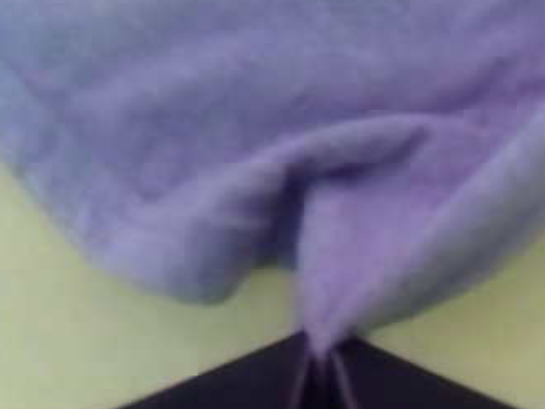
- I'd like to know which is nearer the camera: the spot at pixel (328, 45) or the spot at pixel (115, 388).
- the spot at pixel (328, 45)
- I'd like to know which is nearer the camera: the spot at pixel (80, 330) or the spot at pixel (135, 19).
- the spot at pixel (135, 19)
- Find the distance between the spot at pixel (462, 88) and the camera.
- 13.5 cm
